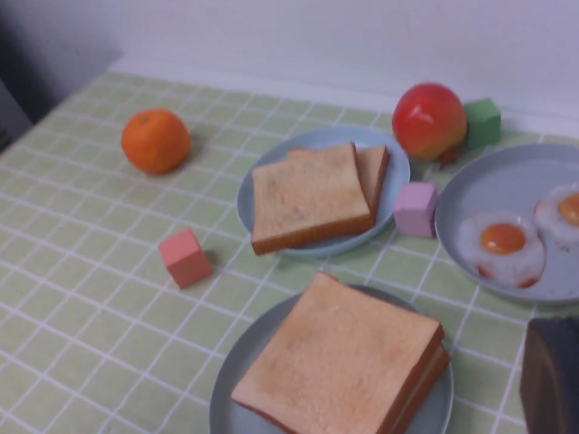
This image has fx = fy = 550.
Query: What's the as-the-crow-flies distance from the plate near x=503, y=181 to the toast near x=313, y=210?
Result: Around 192mm
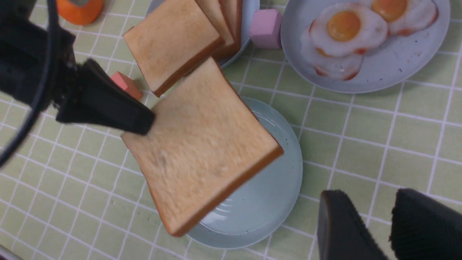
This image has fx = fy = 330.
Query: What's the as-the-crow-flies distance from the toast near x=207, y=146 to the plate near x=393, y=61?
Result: Around 244mm
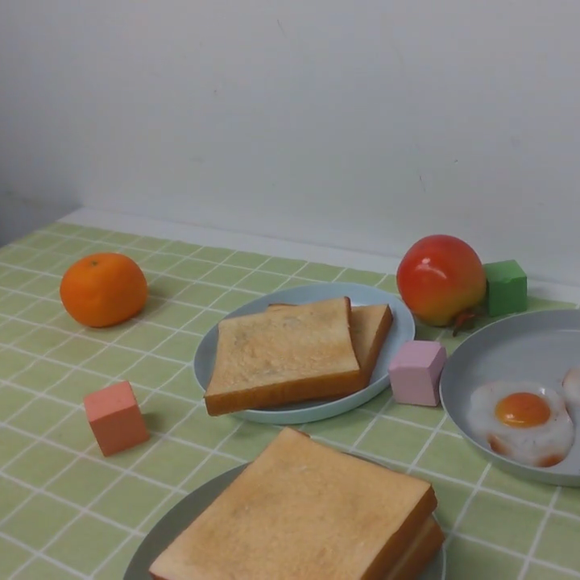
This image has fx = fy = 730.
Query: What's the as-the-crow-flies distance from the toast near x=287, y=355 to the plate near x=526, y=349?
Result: Around 192mm
